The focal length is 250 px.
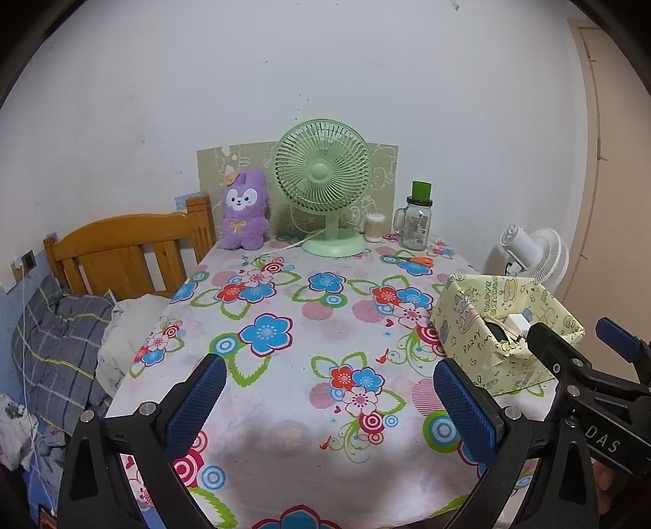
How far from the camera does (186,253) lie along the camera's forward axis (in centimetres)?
73.5

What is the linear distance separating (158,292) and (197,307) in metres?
0.530

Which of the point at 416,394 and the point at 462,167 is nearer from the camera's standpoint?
the point at 416,394

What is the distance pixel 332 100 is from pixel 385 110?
0.514 ft

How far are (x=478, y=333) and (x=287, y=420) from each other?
23.2 cm

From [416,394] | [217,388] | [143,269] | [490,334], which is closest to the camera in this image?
[217,388]

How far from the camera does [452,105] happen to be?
0.564 m

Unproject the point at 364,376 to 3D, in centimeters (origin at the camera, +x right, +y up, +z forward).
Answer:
(4.6, -11.7, 30.1)

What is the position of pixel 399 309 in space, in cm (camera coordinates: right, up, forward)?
(12.5, -4.4, 42.7)

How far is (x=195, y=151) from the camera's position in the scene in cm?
58.8

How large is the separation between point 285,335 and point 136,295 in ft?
2.562

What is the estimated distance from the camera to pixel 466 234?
2.622 feet

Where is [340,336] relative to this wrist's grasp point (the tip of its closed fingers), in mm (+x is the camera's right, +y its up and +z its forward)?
(18, -42, 237)

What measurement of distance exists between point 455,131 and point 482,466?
841 millimetres

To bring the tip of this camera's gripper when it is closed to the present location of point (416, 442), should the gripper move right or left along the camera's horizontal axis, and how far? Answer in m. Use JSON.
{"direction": "right", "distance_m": 0.094}

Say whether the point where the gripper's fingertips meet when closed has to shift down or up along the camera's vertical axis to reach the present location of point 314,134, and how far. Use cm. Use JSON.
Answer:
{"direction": "up", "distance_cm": 33.6}

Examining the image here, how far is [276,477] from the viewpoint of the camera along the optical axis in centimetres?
18.5

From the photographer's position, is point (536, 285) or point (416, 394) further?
point (536, 285)

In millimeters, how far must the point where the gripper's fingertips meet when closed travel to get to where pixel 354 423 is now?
165

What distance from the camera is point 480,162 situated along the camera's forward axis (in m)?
0.661

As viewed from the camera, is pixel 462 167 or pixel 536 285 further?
pixel 462 167

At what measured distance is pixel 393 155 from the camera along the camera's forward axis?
2.144 ft

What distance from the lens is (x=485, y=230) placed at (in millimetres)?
792

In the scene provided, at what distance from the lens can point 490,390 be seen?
9.26 inches

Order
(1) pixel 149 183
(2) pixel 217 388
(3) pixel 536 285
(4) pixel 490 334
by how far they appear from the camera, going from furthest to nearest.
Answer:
(1) pixel 149 183, (3) pixel 536 285, (4) pixel 490 334, (2) pixel 217 388

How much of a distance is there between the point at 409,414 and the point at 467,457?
8.9cm

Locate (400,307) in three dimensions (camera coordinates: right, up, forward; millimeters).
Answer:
(128, -40, 430)
